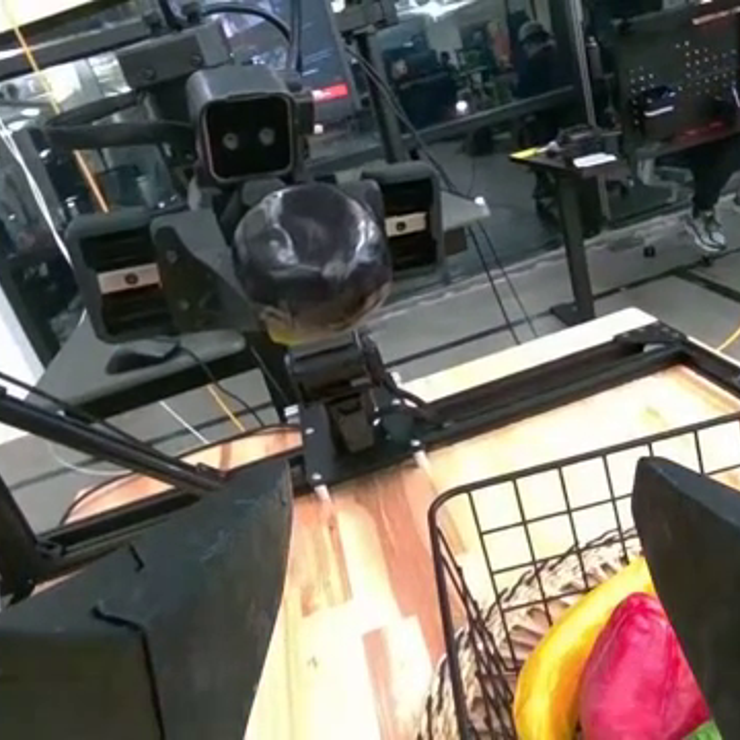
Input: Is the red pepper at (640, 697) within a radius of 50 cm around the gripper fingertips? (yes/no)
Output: Yes
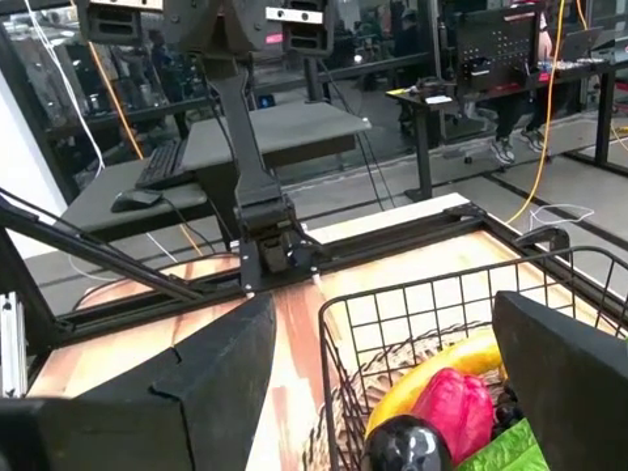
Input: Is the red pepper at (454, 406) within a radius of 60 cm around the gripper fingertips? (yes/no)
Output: Yes
